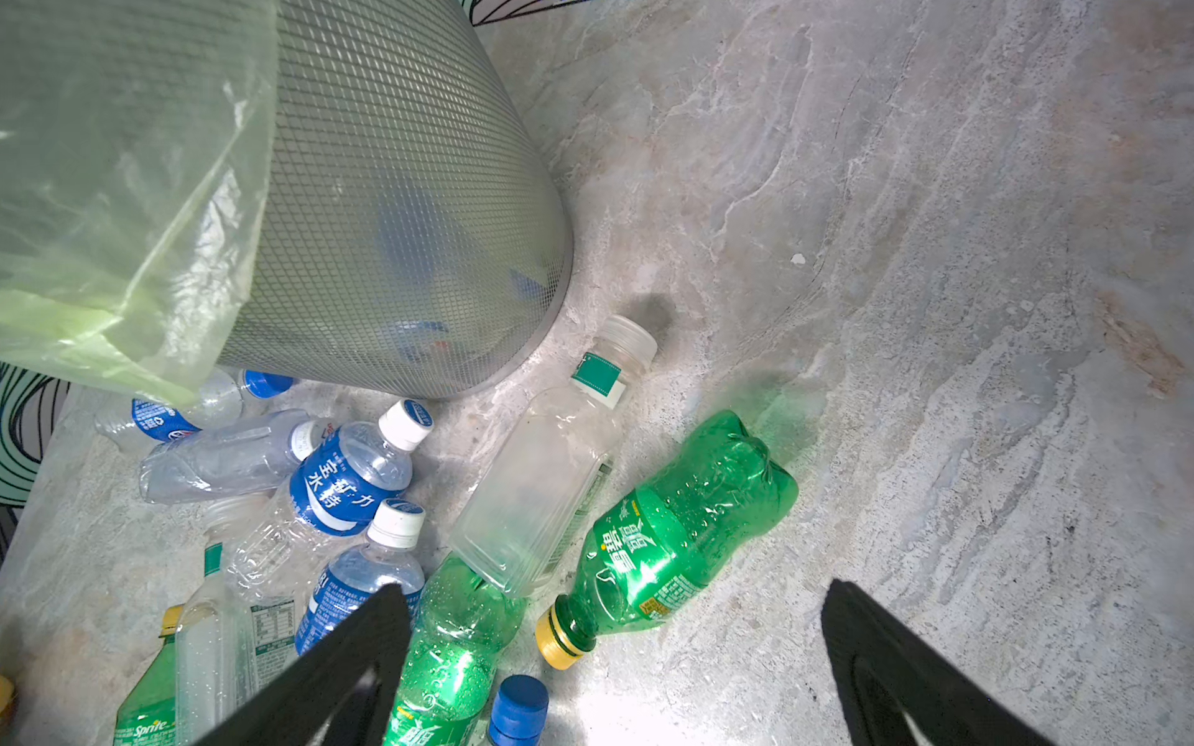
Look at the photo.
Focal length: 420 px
How long is the green bottle at 657,550? -> 16.1 cm
Say the depth of the green bottle at 657,550. -> 20.7 cm
